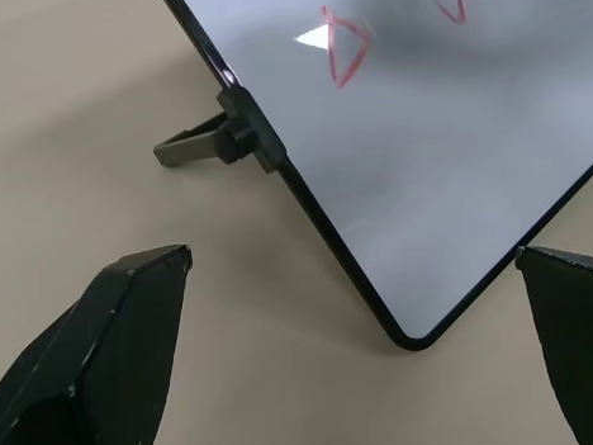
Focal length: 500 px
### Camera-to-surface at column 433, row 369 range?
183 mm

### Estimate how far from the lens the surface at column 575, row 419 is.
80 mm

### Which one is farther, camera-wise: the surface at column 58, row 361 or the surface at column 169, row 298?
the surface at column 169, row 298

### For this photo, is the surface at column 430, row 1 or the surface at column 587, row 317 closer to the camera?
the surface at column 587, row 317

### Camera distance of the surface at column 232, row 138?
157 mm

